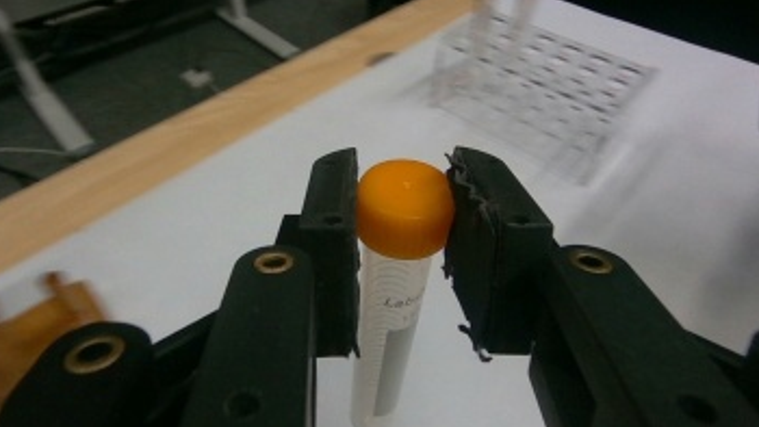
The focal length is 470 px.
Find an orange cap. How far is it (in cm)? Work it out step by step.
Location: (402, 189)
Endpoints: (405, 161), (405, 259)
Apparent size = 259 − 161 = 98 px
Actual size ≈ 2.1 cm
Distance = focal length × actual size ÷ apparent size = 470 × 2.1 ÷ 98 = 10.1 cm
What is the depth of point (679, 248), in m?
0.328
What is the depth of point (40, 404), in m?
0.050
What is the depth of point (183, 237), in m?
0.333
